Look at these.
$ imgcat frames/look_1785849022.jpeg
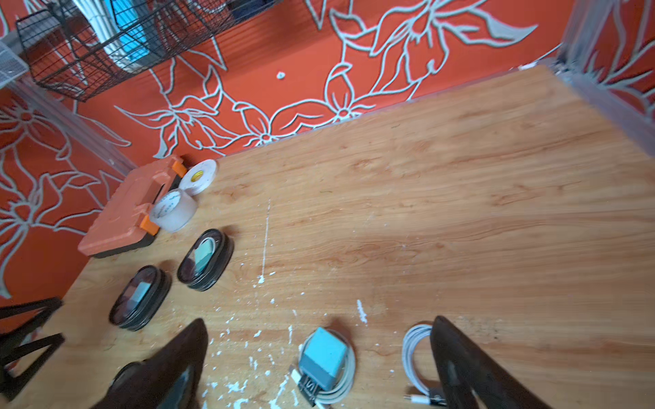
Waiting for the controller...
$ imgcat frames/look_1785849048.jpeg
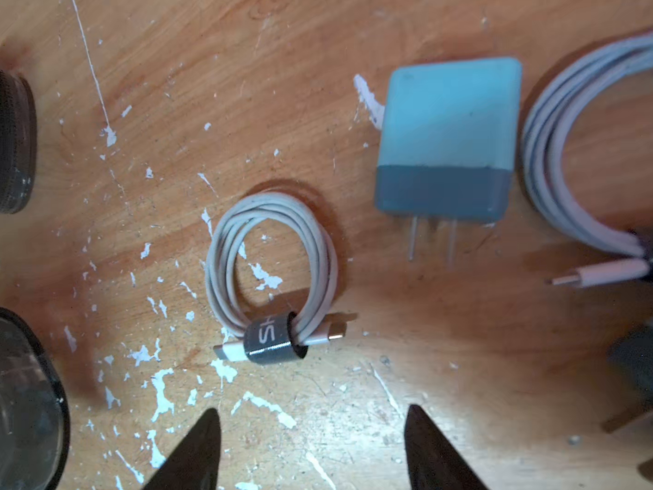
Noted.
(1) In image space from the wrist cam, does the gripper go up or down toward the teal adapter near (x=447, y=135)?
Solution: In image space, the end effector points at the teal adapter near (x=447, y=135) after moving up.
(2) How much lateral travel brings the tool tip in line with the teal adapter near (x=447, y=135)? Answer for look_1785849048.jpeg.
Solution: Relative to the jaws, the side-to-side position of the teal adapter near (x=447, y=135) is 0.042 m to the right.
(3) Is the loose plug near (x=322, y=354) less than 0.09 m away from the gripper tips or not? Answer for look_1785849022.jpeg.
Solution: No.
